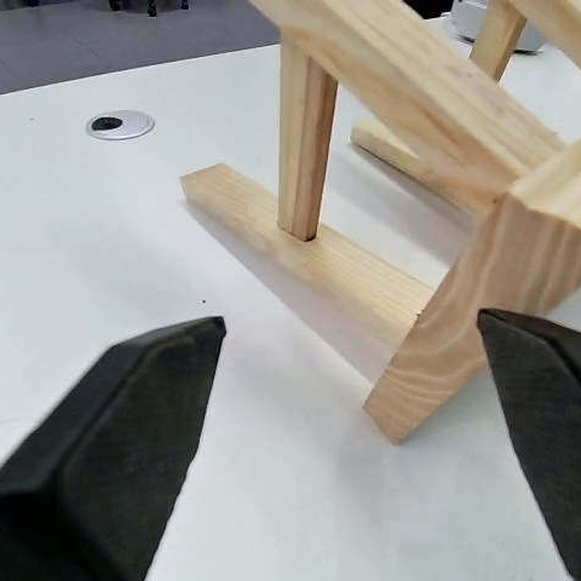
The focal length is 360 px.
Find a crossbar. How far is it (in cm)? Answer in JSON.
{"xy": [306, 147], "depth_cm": 20.4}
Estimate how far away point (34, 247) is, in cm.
24.7
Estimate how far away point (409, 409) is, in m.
0.155
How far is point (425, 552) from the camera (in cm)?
15.6
